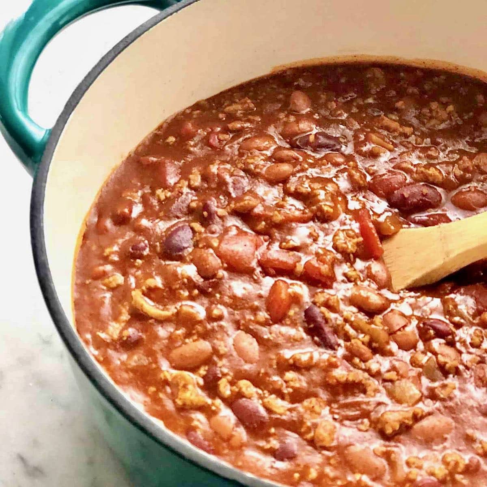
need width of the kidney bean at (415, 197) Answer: 9 millimetres.
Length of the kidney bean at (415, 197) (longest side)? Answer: 17 millimetres.
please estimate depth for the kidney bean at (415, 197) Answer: 335 millimetres.
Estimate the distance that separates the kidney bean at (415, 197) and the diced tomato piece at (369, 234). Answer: 21 millimetres.
